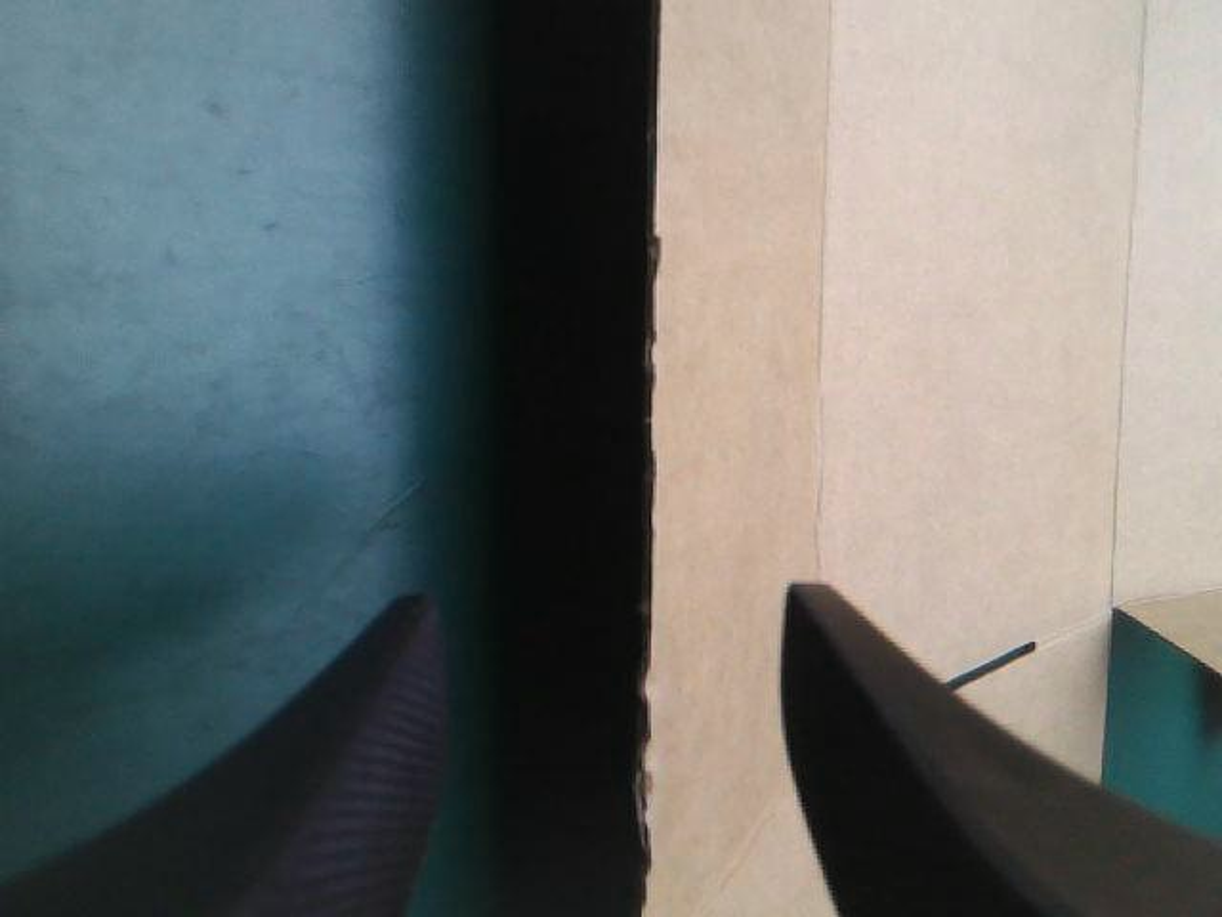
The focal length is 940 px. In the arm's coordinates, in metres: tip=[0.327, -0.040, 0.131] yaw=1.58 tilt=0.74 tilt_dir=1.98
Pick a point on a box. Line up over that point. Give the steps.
Box: at (1161, 713)
Where the gripper would land: (367, 562)
Error right in the picture ≈ 0.307 m
Error up in the picture ≈ -0.111 m
Picture right, in the arm's axes = (cos(yaw), sin(yaw)) = (cos(1.58), sin(1.58)) = (-0.009, 1.000)
Picture up, in the arm's axes = (-sin(yaw), cos(yaw)) = (-1.000, -0.009)
Move = error right * picture right + error up * picture up = 0.307 * (-0.009, 1.000) + (-0.111) * (-1.000, -0.009) = (0.108, 0.308) m
New position = tip + move = (0.327, -0.040) + (0.108, 0.308) = (0.435, 0.268) m
Distance to move = sqrt(0.108^2 + 0.308^2) = 0.326 m
Lined up already (within 0.02 m)? 0.326 >= 0.02, so no
